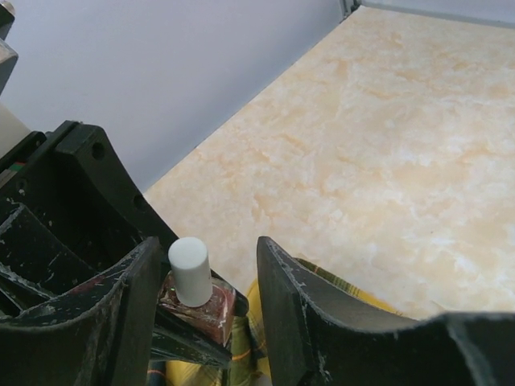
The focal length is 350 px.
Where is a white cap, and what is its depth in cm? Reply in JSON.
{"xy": [188, 252], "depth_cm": 13.4}
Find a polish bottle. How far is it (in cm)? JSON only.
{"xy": [195, 295], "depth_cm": 14.6}
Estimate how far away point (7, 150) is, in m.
0.140
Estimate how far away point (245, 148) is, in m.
0.596
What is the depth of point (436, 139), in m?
0.450
